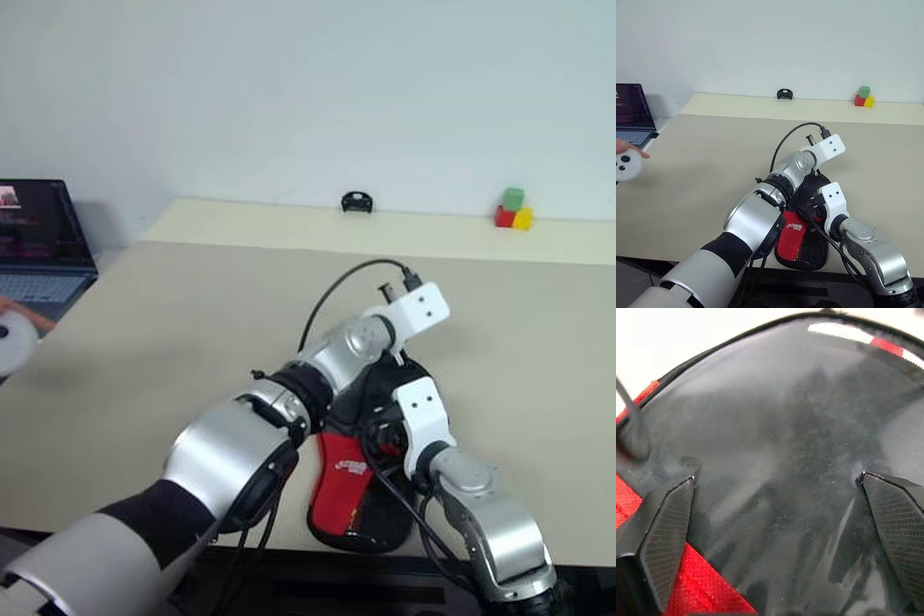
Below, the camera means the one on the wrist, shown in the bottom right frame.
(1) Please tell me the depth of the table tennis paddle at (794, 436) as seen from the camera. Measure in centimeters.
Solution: Around 11.9 cm.
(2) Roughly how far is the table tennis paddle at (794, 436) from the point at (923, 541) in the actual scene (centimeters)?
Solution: approx 6.6 cm
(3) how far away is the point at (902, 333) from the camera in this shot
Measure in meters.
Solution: Roughly 0.173 m from the viewpoint.
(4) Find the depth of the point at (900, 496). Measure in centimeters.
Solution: Looks like 8.1 cm.
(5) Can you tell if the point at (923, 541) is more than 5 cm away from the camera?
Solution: yes
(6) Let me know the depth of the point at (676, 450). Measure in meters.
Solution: It's 0.111 m away.
